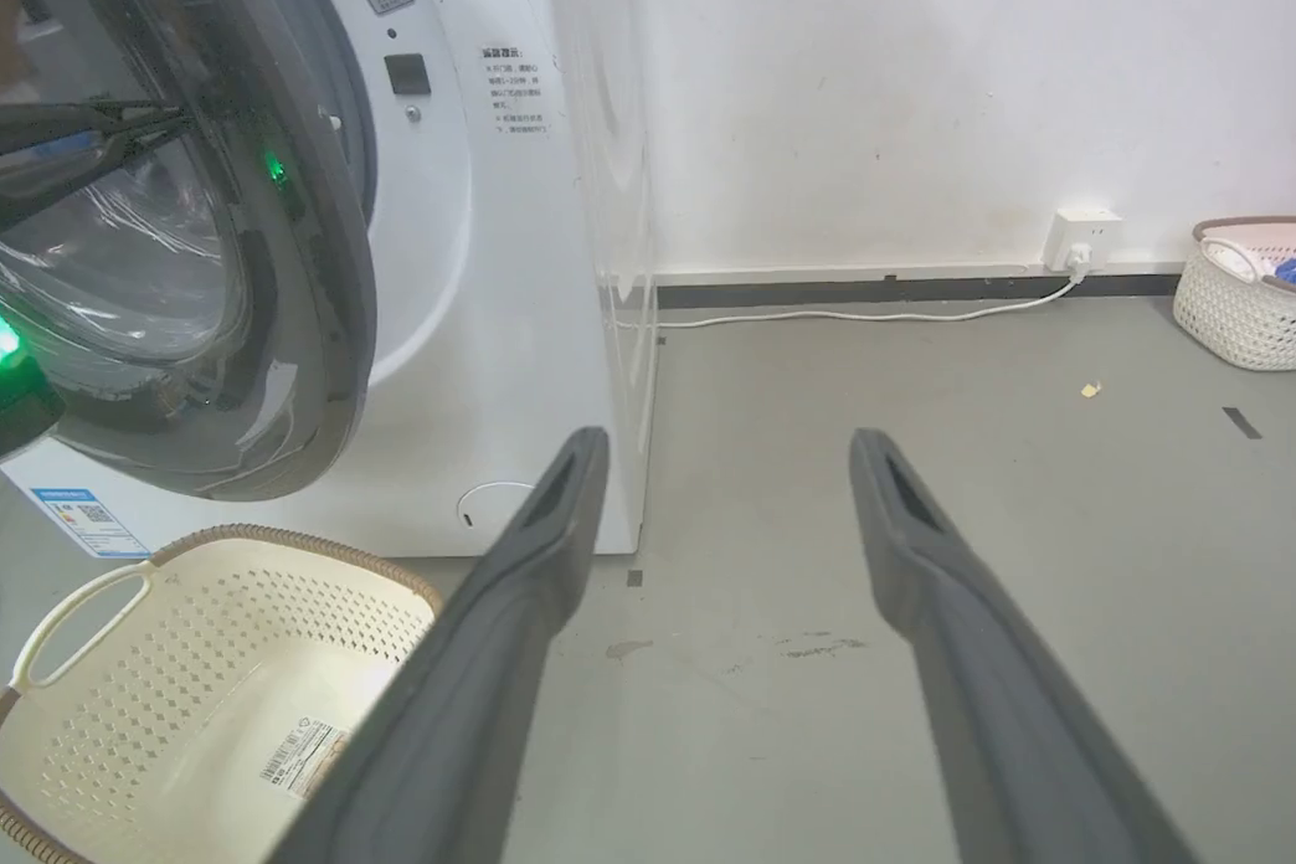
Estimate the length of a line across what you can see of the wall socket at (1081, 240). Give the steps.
Real size ≈ 11.5 cm
Edges: (1047, 240), (1119, 240)
Apparent size = 1119 − 1047 = 72 px
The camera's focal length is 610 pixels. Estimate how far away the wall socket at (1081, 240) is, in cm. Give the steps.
Distance from the camera = focal length × real size / apparent size = 610 × 11.5 / 72 = 97.4 cm
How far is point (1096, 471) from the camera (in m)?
0.76
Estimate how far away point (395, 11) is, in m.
0.34
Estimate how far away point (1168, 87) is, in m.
0.84
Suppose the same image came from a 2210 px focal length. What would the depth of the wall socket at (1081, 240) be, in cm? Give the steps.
Distance from the camera = focal length × real size / apparent size = 2210 × 11.5 / 72 = 353.0 cm
